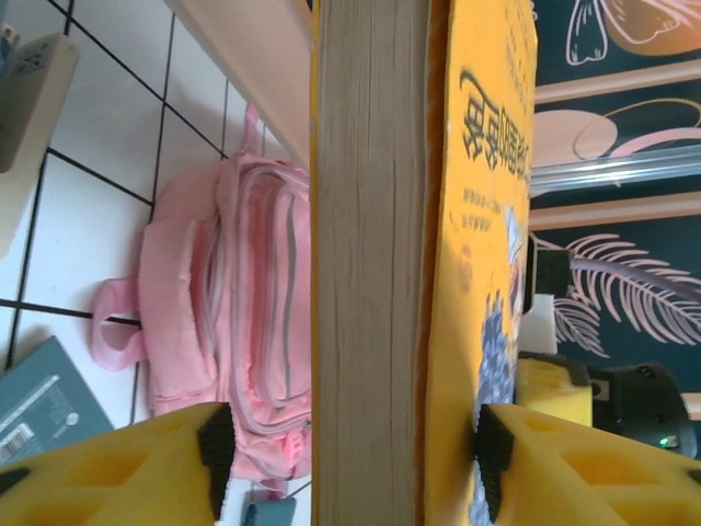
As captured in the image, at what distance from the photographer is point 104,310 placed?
0.295 meters

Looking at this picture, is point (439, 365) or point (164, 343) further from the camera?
point (164, 343)

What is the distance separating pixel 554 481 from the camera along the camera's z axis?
6.2 cm

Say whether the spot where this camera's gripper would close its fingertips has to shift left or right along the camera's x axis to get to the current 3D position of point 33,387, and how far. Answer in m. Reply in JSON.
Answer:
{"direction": "left", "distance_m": 0.176}

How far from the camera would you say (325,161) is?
0.076 m

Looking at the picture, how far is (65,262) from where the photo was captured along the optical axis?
0.278m

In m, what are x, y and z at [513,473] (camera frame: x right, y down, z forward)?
(0.029, 0.037, 0.076)

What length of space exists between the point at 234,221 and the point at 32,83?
0.156 m

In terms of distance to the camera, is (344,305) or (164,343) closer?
(344,305)

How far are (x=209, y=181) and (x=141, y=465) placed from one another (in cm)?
32.4

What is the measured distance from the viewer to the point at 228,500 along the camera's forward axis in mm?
435

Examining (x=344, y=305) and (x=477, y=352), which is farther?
(x=477, y=352)

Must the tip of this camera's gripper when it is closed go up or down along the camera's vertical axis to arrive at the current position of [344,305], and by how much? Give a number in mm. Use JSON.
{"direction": "up", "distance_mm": 27}

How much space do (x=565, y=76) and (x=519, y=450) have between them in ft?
2.116

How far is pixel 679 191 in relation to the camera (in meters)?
0.784

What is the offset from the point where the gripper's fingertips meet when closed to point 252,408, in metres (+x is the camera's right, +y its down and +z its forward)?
(-0.083, 0.087, 0.274)

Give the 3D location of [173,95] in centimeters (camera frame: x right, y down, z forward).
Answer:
(-16.4, -15.9, 40.3)

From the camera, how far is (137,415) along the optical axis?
32.7cm

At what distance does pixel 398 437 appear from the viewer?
75 mm

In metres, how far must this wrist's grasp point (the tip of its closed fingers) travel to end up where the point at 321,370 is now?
0.022

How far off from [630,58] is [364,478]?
667 millimetres

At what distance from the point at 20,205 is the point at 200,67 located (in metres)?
0.303

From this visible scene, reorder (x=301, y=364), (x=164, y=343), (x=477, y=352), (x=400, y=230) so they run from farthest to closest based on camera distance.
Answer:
(x=301, y=364) > (x=164, y=343) > (x=477, y=352) > (x=400, y=230)

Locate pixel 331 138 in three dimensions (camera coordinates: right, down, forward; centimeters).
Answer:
(-0.3, -2.2, 7.6)

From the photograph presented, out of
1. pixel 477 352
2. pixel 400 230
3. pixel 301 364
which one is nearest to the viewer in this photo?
pixel 400 230

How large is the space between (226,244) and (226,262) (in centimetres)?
1.4

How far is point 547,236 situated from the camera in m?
0.841
